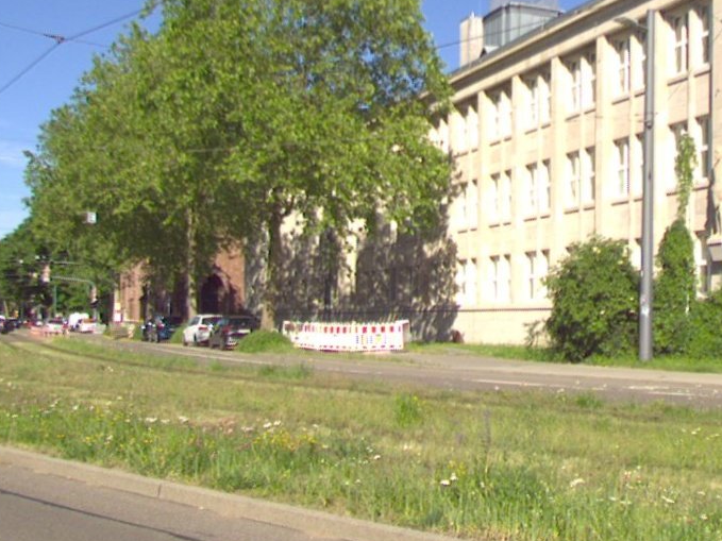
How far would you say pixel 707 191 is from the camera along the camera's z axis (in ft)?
104

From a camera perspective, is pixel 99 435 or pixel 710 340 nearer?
pixel 99 435

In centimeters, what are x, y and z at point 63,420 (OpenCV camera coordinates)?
(-346, 171, 1272)

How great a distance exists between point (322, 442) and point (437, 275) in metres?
41.2

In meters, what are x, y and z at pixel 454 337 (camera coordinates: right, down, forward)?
(4.32, 2.98, 48.08)

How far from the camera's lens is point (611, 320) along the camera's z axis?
1074 inches

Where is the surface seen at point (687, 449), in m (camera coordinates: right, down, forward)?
(3.23, 1.72, 10.24)

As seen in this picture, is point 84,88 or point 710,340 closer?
point 710,340

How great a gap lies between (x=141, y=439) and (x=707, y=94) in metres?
26.4

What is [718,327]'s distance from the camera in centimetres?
2627

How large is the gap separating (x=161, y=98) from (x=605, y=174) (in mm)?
16193

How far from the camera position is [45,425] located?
11388 millimetres

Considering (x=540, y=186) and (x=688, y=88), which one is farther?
(x=540, y=186)

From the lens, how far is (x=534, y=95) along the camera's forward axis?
42934 mm

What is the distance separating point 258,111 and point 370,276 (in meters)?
23.7

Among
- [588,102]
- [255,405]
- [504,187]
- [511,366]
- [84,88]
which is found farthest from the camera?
[84,88]

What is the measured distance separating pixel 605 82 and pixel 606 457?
1152 inches

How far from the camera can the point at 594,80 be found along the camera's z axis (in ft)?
126

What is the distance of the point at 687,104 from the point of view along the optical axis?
3290cm

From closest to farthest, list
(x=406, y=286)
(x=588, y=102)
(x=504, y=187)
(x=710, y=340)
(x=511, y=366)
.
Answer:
(x=710, y=340) → (x=511, y=366) → (x=588, y=102) → (x=504, y=187) → (x=406, y=286)

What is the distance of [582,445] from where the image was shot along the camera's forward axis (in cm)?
1042

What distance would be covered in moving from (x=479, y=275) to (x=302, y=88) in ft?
36.1

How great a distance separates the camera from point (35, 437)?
36.4 feet
